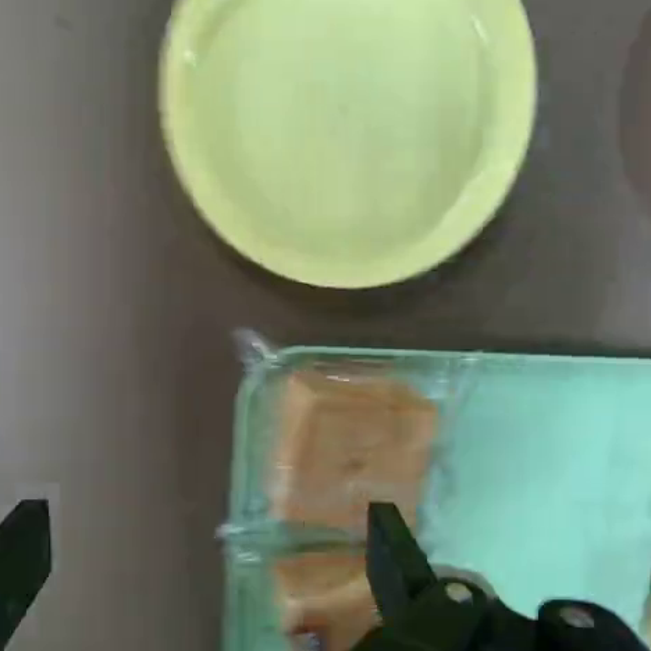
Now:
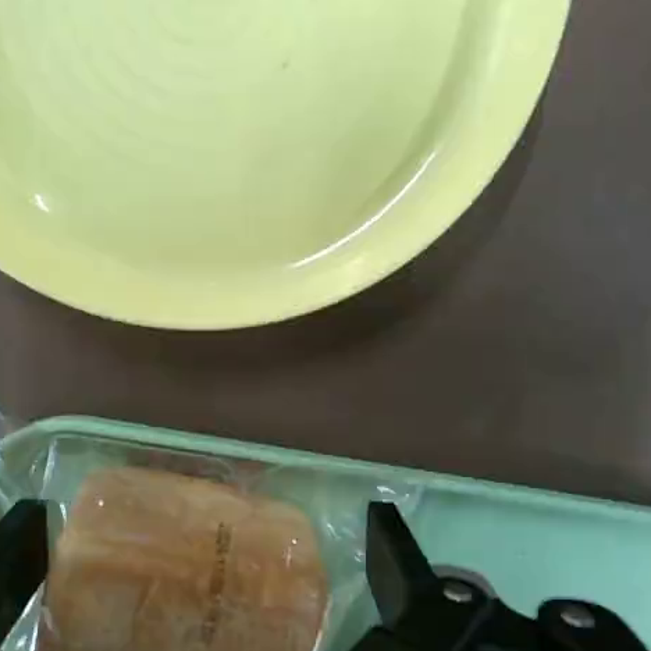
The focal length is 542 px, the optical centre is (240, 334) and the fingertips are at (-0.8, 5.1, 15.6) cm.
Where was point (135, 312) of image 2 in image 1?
[320, 280]
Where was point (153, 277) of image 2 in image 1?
[327, 261]
